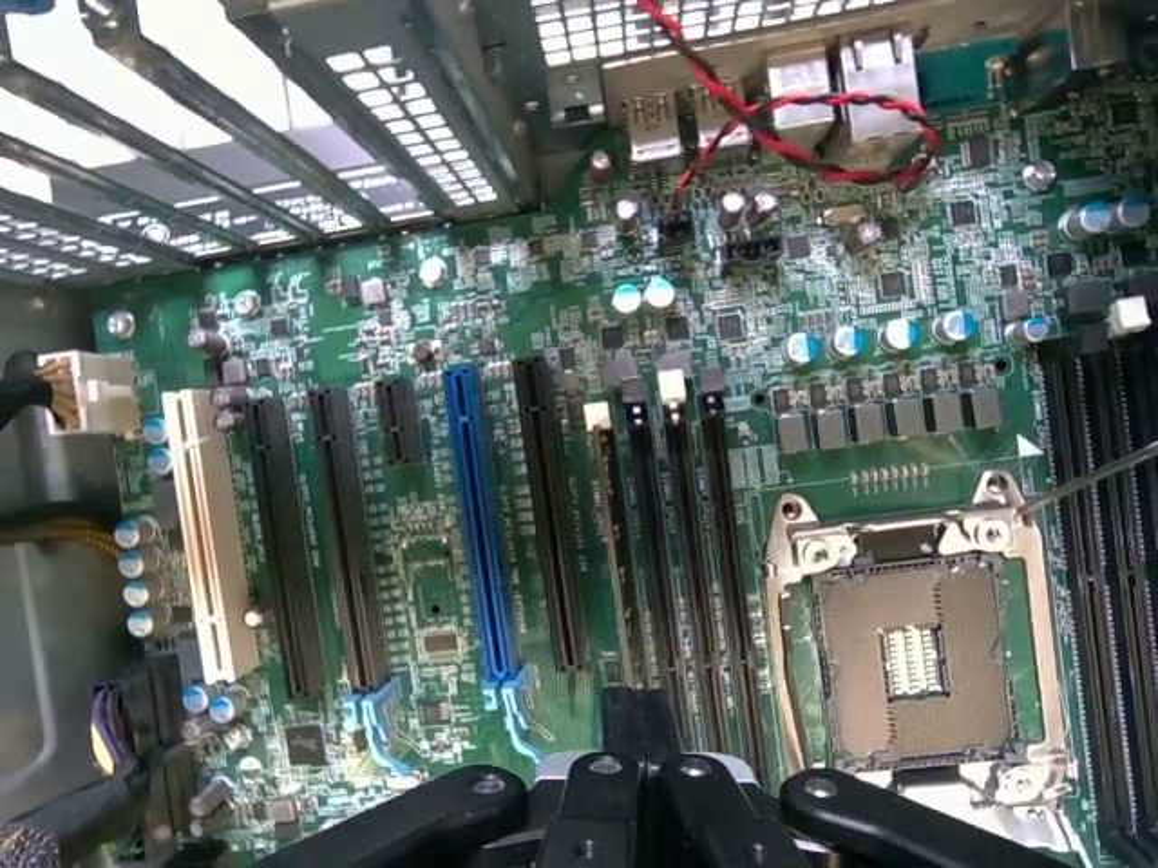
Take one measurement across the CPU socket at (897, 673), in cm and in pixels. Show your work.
Physical size ~ 7.8 cm
Endpoints: (775, 685), (1056, 658)
Size in pixels = sqrt((1056 - 775)**2 + (685 - 658)**2) = 282 px
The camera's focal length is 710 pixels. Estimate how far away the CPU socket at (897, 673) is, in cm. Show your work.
Distance = focal length * physical size / size in pixels = 710 * 7.8 / 282 = 19.6 cm
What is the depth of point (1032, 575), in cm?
19.6
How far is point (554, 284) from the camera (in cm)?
20.8
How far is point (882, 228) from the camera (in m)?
0.197
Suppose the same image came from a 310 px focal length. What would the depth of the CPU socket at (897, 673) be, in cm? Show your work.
Distance = focal length * physical size / size in pixels = 310 * 7.8 / 282 = 8.6 cm
